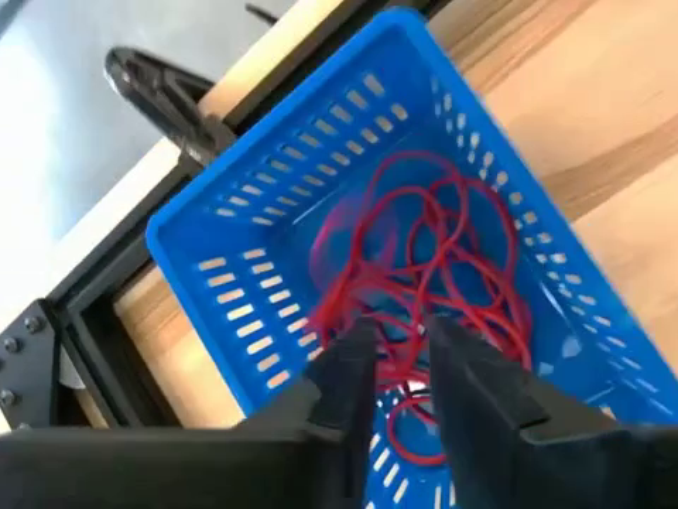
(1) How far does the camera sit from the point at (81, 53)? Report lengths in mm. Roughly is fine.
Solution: 1399 mm.
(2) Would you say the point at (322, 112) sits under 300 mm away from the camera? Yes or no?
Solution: Yes.
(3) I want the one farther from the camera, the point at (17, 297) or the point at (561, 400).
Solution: The point at (17, 297).
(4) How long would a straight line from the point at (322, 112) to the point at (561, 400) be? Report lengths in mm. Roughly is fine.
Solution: 109 mm.
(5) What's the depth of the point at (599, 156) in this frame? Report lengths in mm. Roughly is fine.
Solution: 156 mm.
